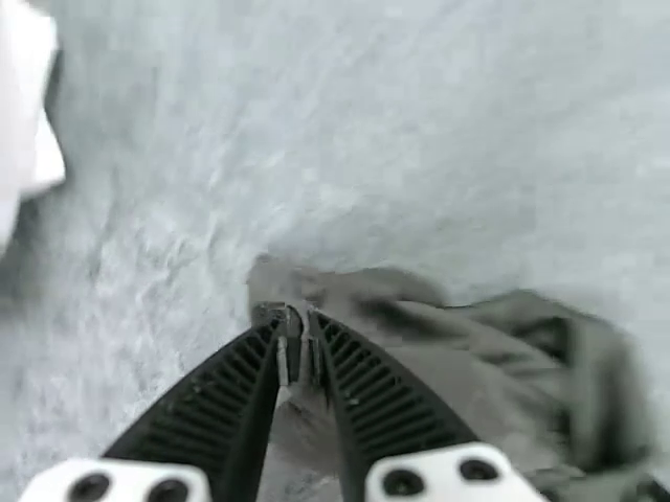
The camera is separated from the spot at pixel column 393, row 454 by 8.3 cm.
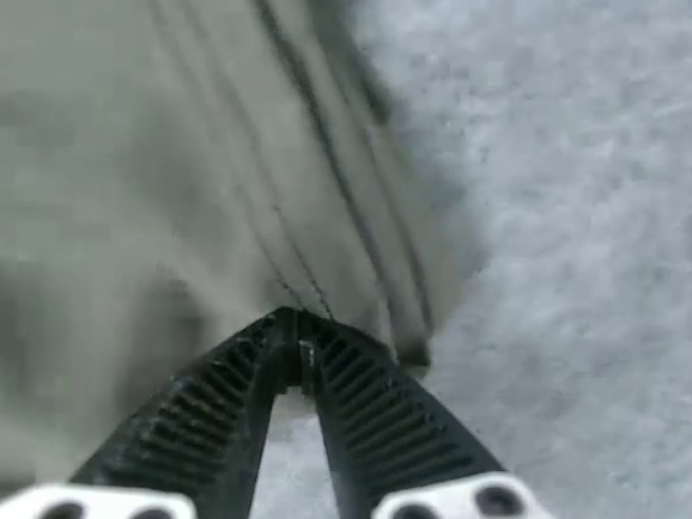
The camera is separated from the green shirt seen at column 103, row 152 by 11.3 cm.
